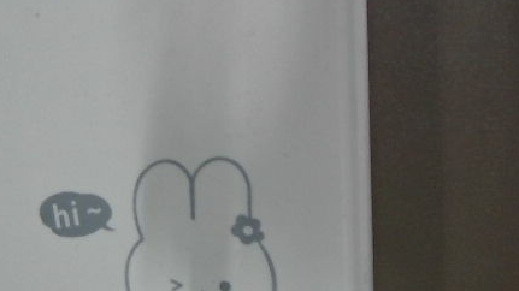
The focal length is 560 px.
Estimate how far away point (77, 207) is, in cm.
19.8
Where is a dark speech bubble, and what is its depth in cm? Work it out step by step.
Location: (69, 213)
Edges: (76, 192), (76, 236)
Apparent span = 236 - 192 = 44 px
Real span ≈ 1.5 cm
Depth = focal length × real span / apparent span = 560 × 1.5 / 44 = 19.1 cm
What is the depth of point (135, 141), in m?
0.192
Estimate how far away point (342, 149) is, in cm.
17.4
